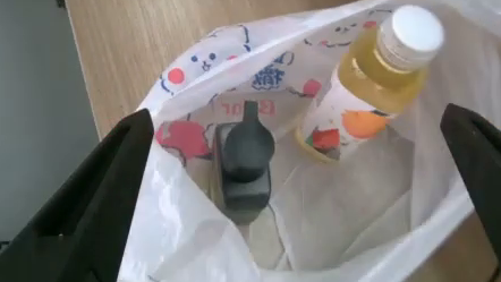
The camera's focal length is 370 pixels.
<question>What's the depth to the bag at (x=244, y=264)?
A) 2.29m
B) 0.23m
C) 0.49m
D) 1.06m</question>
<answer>B</answer>
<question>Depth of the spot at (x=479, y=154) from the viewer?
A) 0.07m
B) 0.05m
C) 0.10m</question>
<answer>C</answer>
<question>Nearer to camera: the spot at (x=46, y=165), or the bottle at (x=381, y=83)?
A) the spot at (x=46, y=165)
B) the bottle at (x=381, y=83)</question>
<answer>B</answer>
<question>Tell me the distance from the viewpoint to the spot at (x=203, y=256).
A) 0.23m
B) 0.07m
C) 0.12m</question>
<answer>A</answer>
